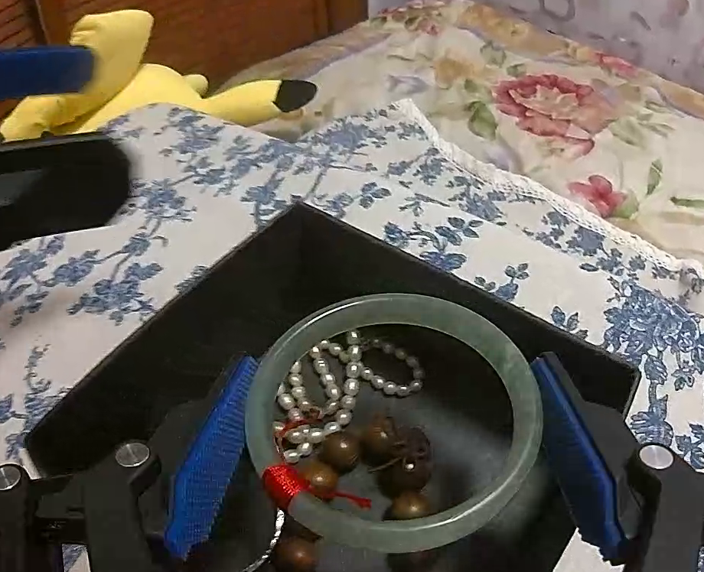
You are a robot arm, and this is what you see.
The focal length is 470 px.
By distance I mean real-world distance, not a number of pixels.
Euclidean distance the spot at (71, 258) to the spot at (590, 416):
26.9 cm
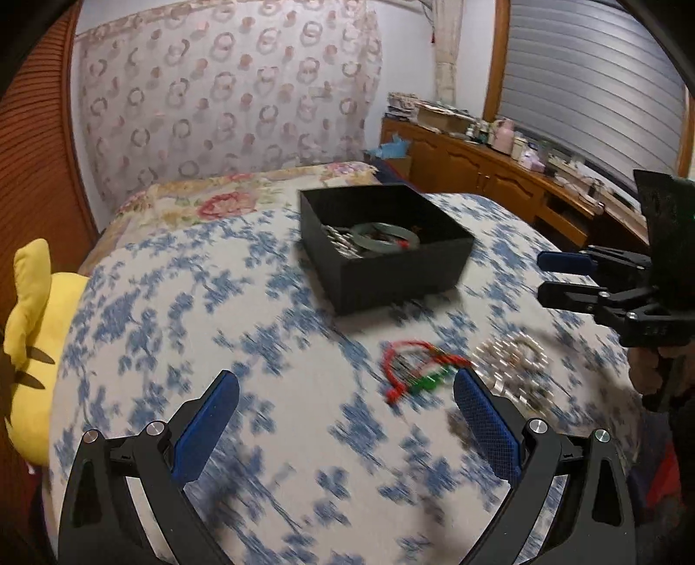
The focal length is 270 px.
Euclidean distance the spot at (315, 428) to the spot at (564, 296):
18.0 cm
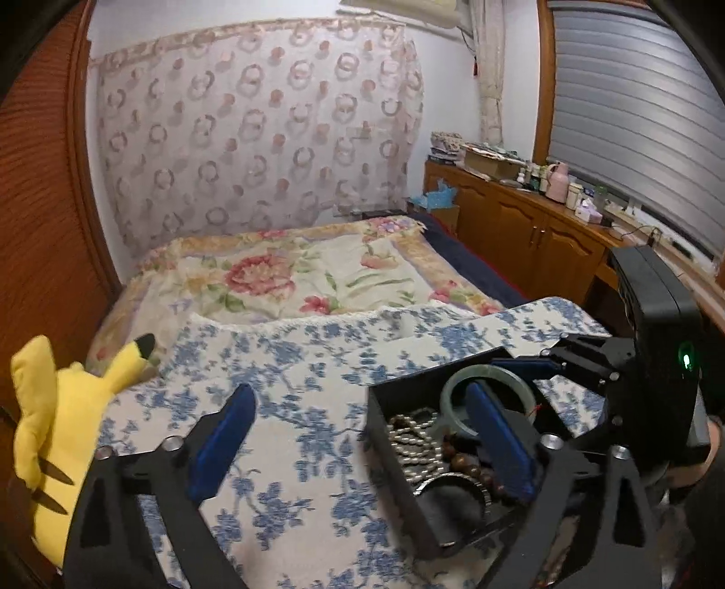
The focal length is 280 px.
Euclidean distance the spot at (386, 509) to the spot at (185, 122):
200.6 cm
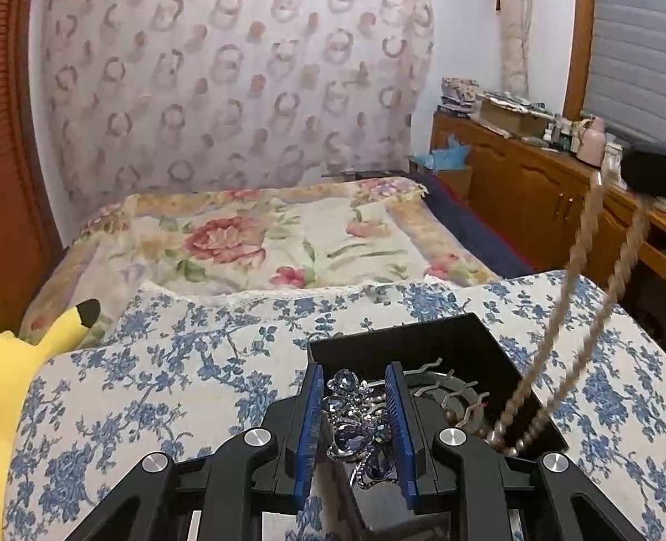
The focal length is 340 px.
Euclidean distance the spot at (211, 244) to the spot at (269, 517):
90.5 cm
